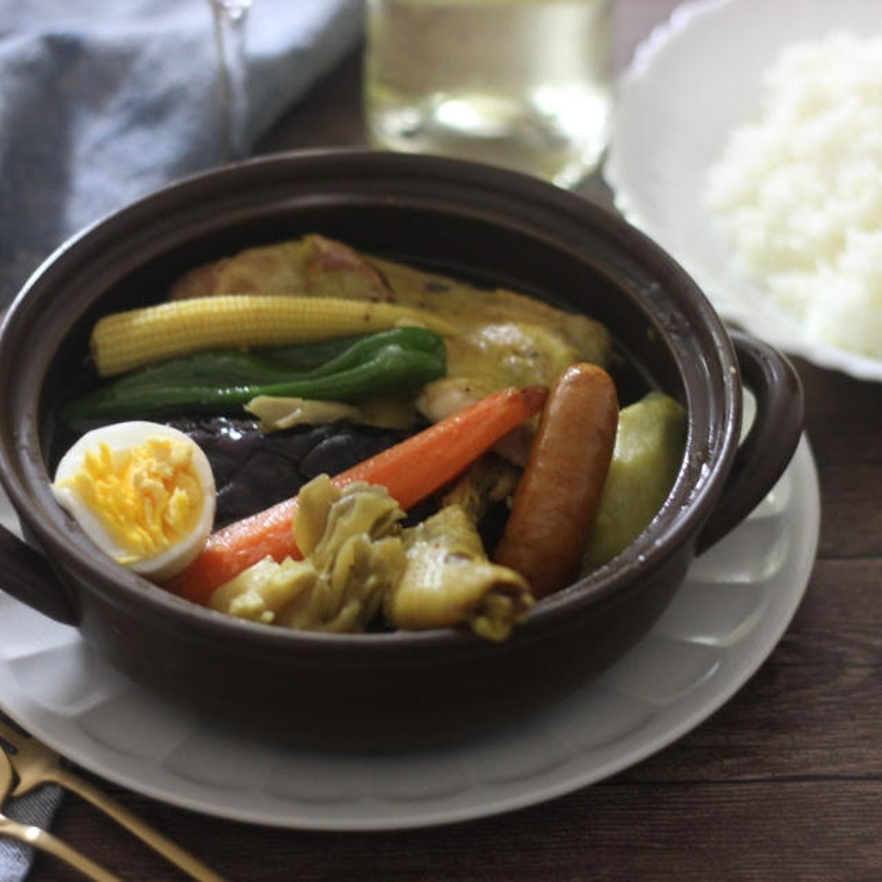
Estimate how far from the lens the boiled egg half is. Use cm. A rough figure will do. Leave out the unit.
46

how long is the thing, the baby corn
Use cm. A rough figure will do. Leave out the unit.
9

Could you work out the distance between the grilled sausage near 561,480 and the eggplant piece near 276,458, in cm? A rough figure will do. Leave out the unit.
8

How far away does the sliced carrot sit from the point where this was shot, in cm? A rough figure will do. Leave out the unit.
48

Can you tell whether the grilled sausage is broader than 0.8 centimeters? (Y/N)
Y

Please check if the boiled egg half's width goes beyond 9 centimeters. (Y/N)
N

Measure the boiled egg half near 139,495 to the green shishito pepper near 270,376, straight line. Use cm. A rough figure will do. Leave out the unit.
7

